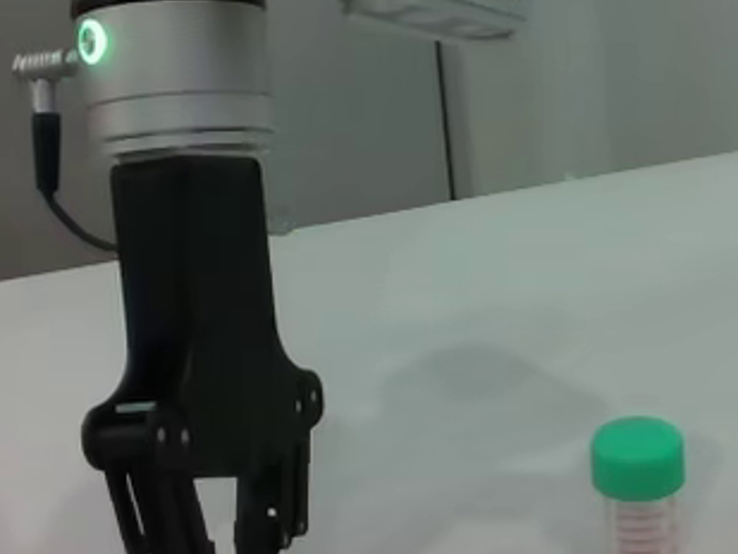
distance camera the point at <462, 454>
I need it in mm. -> 581
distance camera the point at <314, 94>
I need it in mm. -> 2220
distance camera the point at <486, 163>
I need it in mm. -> 2103
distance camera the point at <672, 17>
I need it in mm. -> 1395
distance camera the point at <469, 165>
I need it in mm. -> 2190
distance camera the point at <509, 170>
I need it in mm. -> 1997
